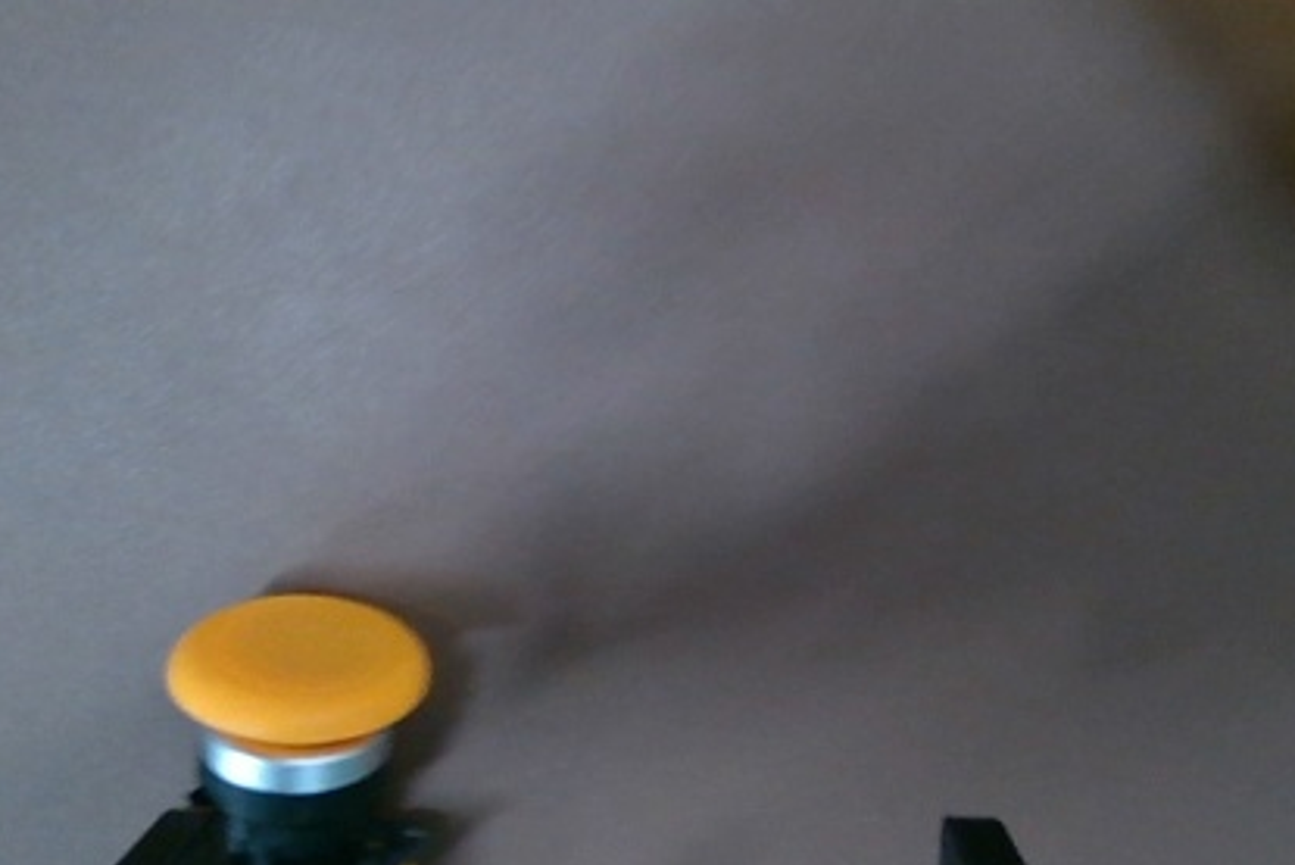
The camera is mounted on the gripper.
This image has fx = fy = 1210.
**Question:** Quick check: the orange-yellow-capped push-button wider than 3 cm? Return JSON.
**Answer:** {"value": true}

